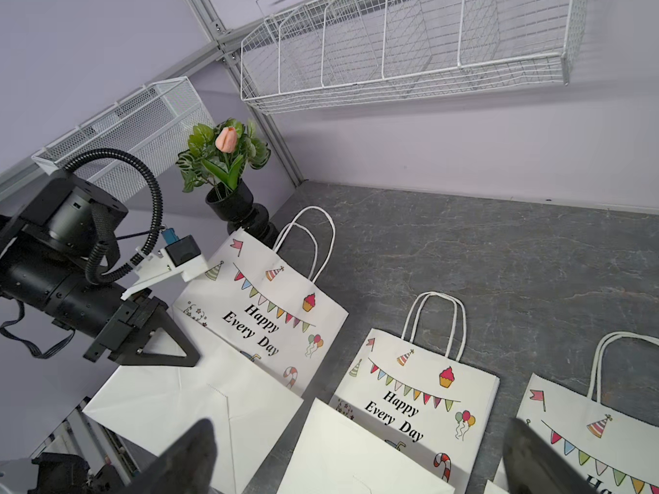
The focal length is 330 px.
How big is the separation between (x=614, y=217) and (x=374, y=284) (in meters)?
0.41

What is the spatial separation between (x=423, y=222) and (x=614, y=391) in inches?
16.04

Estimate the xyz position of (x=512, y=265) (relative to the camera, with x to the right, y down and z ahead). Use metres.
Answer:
(0.306, 0.028, 0.520)

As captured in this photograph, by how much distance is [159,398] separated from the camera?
0.37 m

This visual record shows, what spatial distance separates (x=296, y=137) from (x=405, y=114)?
0.37m

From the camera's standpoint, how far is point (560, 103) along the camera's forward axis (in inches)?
18.39

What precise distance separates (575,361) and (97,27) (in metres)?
0.96

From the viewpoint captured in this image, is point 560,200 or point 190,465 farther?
point 560,200

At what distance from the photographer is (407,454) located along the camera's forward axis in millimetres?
402

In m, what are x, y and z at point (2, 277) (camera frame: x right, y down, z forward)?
(-0.292, 0.026, 0.318)

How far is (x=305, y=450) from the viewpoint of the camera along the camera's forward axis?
1.433ft

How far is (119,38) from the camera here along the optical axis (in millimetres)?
696

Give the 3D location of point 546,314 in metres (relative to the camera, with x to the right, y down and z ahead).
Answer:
(0.313, 0.090, 0.444)

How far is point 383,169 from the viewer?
789 millimetres

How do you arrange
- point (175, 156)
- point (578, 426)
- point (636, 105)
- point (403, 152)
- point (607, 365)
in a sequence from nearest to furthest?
point (578, 426) < point (607, 365) < point (636, 105) < point (175, 156) < point (403, 152)

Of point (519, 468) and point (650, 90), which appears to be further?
point (650, 90)

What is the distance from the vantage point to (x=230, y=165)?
2.220 ft

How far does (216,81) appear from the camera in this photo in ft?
2.75

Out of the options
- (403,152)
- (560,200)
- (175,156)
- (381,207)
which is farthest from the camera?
(381,207)

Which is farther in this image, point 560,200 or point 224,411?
point 560,200

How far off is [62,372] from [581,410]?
2.991ft

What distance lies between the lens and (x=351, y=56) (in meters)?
0.63

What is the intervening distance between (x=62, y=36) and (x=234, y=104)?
1.107ft
